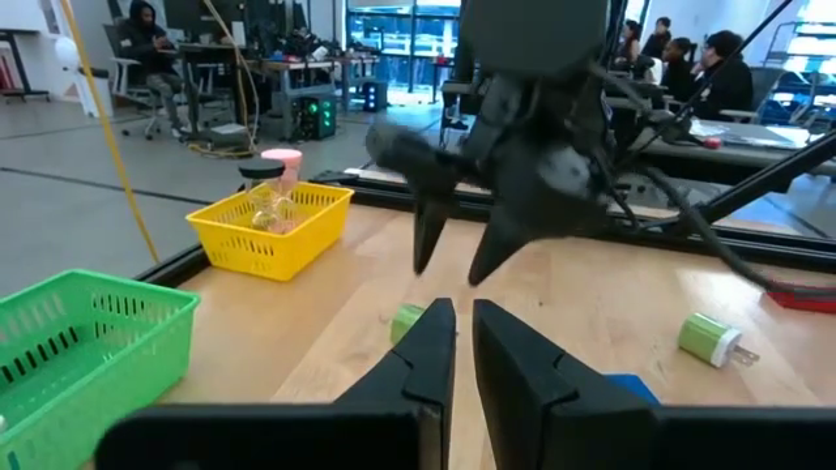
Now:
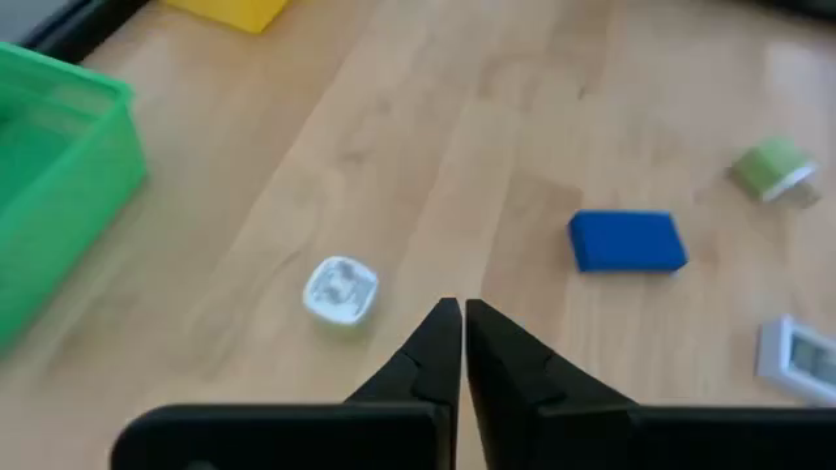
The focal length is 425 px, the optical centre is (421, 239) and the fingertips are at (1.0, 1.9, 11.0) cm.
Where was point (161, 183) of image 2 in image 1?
[199, 380]
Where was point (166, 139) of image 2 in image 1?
[207, 350]
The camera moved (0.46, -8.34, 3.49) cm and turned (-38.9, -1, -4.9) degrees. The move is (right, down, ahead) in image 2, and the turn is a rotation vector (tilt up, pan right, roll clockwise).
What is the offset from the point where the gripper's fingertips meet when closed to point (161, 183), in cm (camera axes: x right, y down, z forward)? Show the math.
Match in image 1: (199, 380)
Lens distortion: small
With the camera's turn undone = (199, 380) rotated by (38.9, 1, 4.9) degrees = (204, 60)
Shift in y = 60 − 183 = -123 px
Pixels from centre = 60 − 239 = -179 px
Depth = (focal length × move down − pixels from centre × move ahead) ÷ shift = (425 × (-8.34) − (-179) × 3.49) ÷ (-123) = (-3544.5 − (-624.71)) ÷ (-123) = -2919.79 ÷ (-123) = 23.7 cm
Right of the camera ≈ -14.7 cm
Down from the camera ≈ -3.2 cm
Offset = (right, down, depth) − fingertips = (-14.7, -3.2, 23.7) − (1.0, 1.9, 11.0) = (-15.7, -5.1, 12.7) cm
If I closed now, would that point be between the fingertips? no
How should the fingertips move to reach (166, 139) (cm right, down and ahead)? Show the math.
Match in image 1: (207, 350)
Lens distortion: small
With the camera's turn undone = (207, 350) rotated by (38.9, 1, 4.9) degrees = (205, 27)
Shift in y = 27 − 139 = -112 px
Pixels from centre = 27 − 239 = -212 px
Depth = (focal length × move down − pixels from centre × move ahead) ÷ shift = (425 × (-8.34) − (-212) × 3.49) ÷ (-112) = (-3544.5 − (-739.88)) ÷ (-112) = -2804.62 ÷ (-112) = 25.0 cm
Right of the camera ≈ -15.2 cm
Down from the camera ≈ -6.0 cm
Offset = (right, down, depth) − fingertips = (-15.2, -6.0, 25.0) − (1.0, 1.9, 11.0) = (-16.2, -7.9, 14.0) cm
If I closed now, would that point be between the fingertips? no
